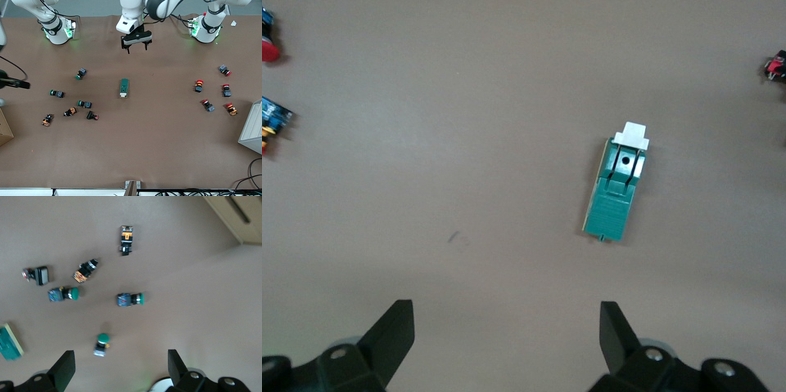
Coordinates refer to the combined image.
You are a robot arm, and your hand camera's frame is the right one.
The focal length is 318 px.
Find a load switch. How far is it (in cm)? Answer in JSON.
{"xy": [616, 191], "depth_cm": 36.9}
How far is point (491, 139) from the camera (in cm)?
41.8
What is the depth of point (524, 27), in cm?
42.4
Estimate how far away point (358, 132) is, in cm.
43.0
